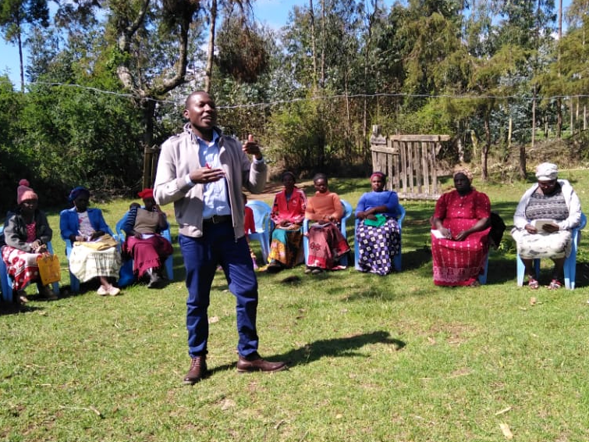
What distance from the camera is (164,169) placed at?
3.92 m

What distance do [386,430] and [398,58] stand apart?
23461mm

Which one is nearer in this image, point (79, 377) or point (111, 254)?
point (79, 377)

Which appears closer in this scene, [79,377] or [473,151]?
[79,377]

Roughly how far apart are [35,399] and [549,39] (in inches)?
1243

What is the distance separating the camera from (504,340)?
4.55 metres

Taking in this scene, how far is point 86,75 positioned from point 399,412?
58.4 feet

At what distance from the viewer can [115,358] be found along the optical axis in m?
4.74

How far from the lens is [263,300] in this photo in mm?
6296

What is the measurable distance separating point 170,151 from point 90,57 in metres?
17.1

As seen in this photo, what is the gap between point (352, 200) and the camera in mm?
15060

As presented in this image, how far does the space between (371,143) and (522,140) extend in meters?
12.7

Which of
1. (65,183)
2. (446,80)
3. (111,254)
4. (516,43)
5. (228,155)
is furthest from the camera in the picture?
(516,43)

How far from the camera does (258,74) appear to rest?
63.5ft

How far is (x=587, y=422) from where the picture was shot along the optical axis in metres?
3.18

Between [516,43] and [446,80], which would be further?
[516,43]

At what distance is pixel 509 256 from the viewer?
7.55 metres

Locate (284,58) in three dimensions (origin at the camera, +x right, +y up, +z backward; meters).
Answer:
(-0.46, 7.88, -27.77)

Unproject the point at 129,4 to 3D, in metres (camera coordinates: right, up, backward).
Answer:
(-5.61, 7.37, -19.94)

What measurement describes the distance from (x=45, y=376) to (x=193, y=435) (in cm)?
169

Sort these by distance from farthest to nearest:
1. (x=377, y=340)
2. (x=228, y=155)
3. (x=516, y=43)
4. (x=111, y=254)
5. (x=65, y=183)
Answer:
(x=516, y=43)
(x=65, y=183)
(x=111, y=254)
(x=377, y=340)
(x=228, y=155)

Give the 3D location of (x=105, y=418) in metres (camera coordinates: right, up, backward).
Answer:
(-1.22, -1.28, -3.68)

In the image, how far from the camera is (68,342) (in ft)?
17.1
